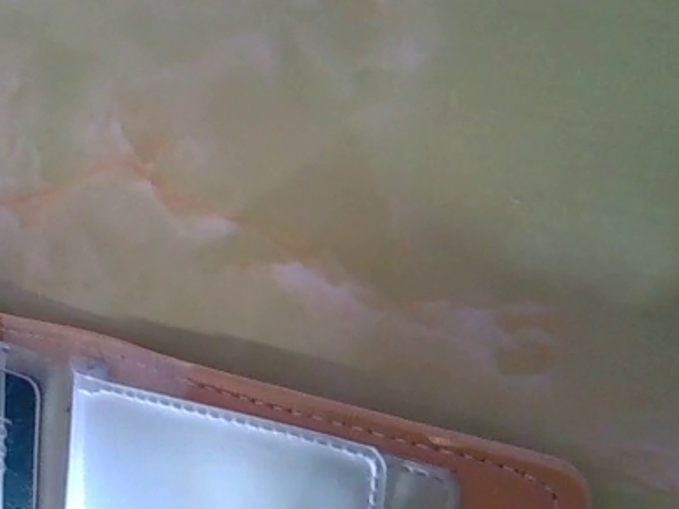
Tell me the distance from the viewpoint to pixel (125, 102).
About 11 cm from the camera.
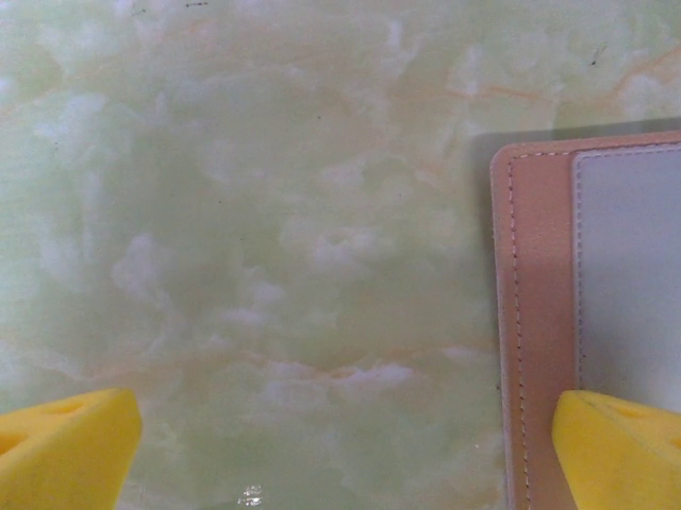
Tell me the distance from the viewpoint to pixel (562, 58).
About 10 cm from the camera.
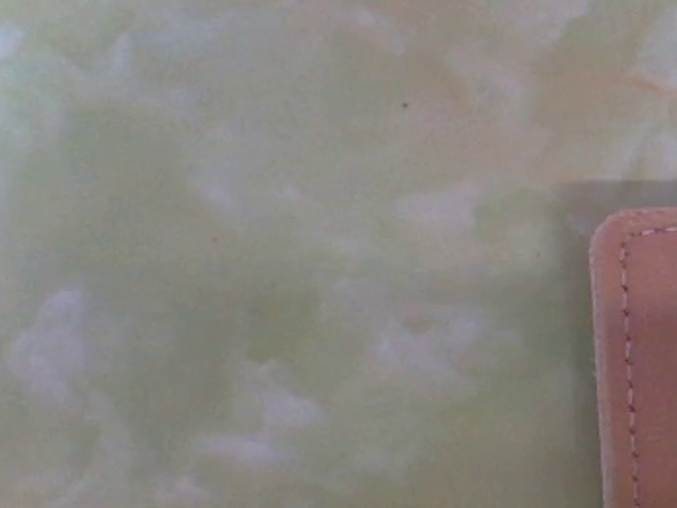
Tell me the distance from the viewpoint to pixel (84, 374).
About 11 cm from the camera.
